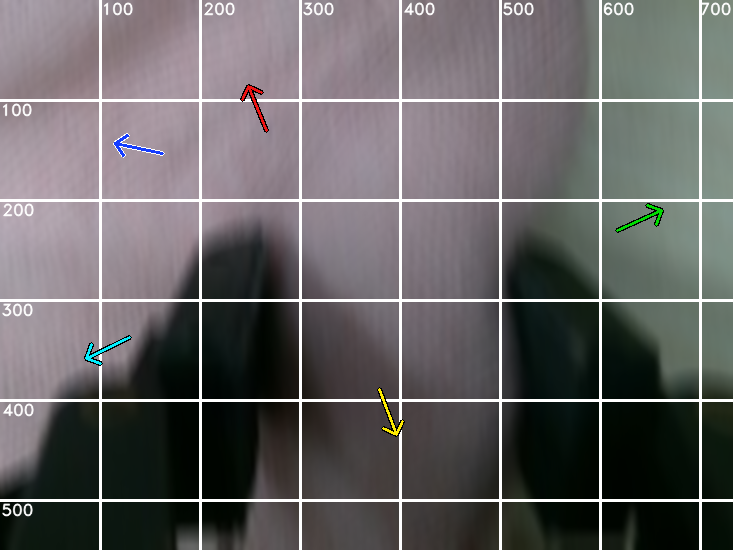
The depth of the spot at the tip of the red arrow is 9.2 cm.
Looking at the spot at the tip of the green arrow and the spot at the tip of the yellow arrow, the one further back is the spot at the tip of the green arrow.
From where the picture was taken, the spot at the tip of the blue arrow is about 10.2 cm away.
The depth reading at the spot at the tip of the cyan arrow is 9.9 cm.
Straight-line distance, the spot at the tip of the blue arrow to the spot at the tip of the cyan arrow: 3.3 cm.
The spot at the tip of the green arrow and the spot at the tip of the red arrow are 6.9 cm apart.
